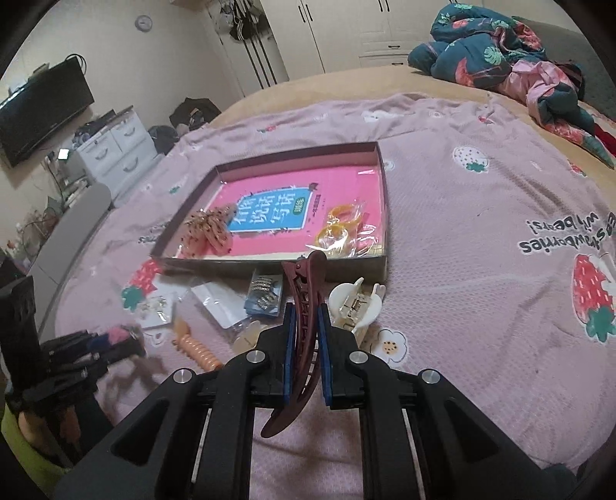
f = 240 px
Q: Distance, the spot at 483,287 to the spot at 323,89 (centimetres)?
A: Approximately 103.3 cm.
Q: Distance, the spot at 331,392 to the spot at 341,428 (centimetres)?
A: Approximately 11.2 cm.
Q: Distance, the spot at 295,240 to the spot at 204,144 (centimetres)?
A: Approximately 57.3 cm.
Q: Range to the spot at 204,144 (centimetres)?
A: Approximately 63.6 cm.
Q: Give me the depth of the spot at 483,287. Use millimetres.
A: Approximately 169 mm.
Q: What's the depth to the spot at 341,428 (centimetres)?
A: Approximately 13.3 cm.
